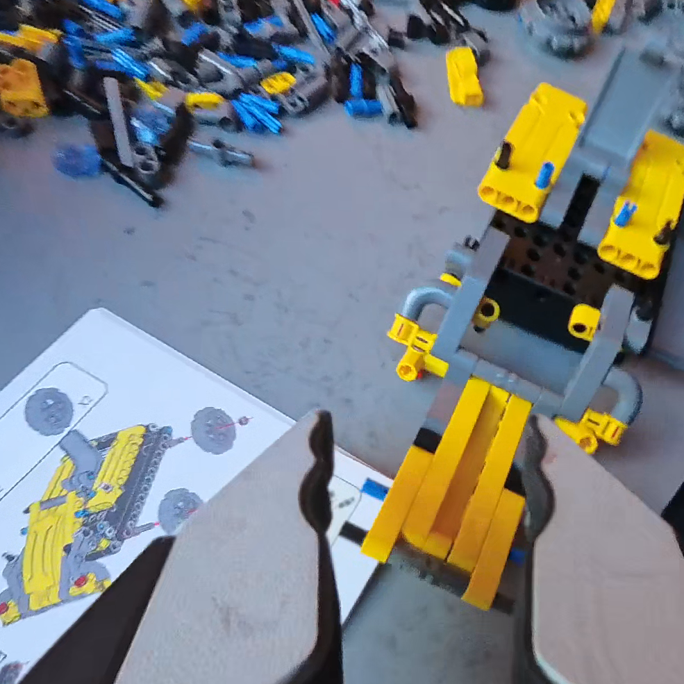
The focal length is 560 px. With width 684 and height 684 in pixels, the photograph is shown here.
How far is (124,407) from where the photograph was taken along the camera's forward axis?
19.1 cm

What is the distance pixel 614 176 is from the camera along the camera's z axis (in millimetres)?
212

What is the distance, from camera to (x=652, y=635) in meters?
0.062

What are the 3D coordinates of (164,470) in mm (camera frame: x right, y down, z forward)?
(-53, 42, 179)

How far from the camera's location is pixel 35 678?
2.71 inches

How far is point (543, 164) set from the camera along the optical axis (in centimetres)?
21.0

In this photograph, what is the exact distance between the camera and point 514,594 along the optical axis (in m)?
0.160

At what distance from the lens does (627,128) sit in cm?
22.3

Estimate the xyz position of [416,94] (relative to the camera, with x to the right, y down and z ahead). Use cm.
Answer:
(3.9, -11.0, 29.4)

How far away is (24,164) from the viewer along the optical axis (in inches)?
9.71

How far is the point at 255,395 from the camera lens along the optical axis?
0.197 metres
